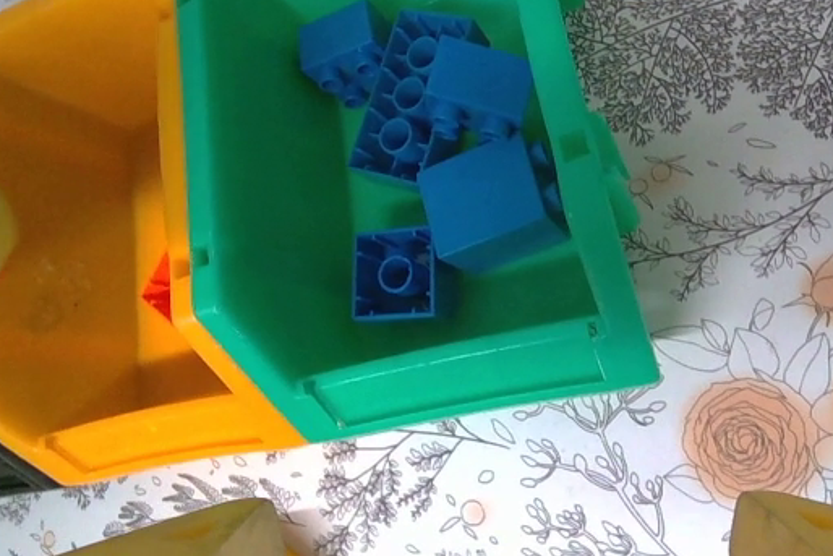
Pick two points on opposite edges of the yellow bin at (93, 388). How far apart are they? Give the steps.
Actual size ≈ 18.1 cm
Opposite edges: (26, 0), (148, 467)
Size in the image = √((148 - 26)² + (467 - 0)²) = 483 px
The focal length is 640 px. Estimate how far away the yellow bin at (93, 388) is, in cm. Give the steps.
Distance from the camera = focal length × actual size / size in the image = 640 × 18.1 / 483 = 24.0 cm
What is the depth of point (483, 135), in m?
0.203
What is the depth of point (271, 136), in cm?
21.8
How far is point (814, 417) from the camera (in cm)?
19.2
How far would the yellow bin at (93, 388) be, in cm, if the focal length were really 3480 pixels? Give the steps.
Distance from the camera = focal length × actual size / size in the image = 3480 × 18.1 / 483 = 130.4 cm
